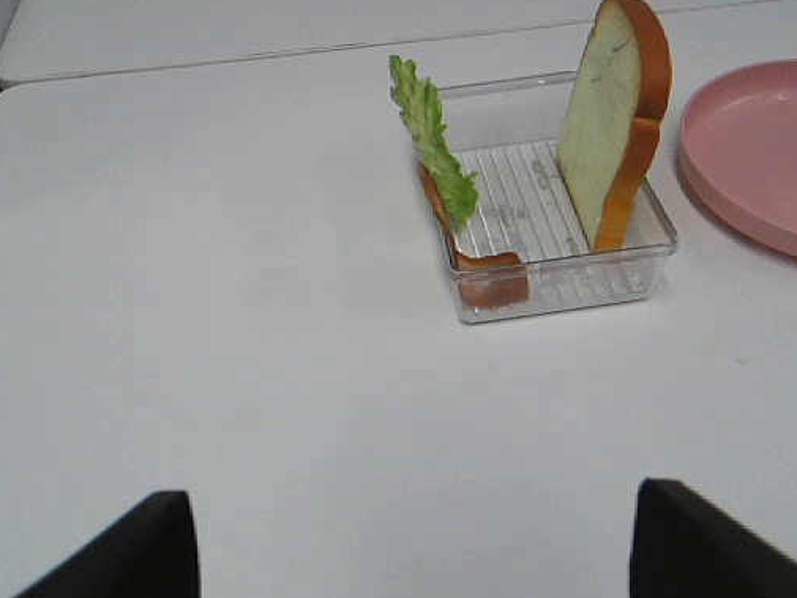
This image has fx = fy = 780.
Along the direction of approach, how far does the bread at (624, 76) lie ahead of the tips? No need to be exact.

about 37 cm

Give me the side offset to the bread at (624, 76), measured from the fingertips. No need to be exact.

13 cm to the right

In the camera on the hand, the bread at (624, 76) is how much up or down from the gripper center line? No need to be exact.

5 cm up

